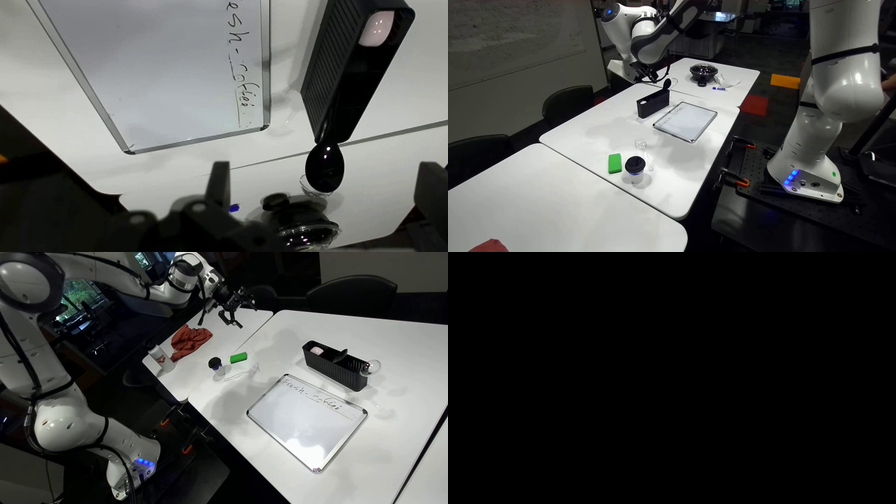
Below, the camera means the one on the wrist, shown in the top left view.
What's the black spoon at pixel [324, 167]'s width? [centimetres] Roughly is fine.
Somewhere near 5 cm.
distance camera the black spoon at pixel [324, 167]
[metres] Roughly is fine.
Roughly 0.46 m from the viewpoint.
